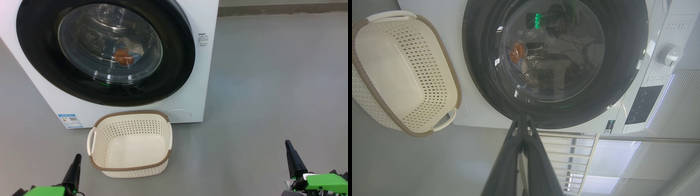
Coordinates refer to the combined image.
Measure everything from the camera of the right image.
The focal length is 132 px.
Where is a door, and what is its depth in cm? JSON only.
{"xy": [482, 81], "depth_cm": 37.7}
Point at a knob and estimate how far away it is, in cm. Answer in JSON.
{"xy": [669, 54], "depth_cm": 31.8}
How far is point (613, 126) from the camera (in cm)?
45.9
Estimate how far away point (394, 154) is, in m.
0.35
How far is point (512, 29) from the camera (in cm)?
35.2
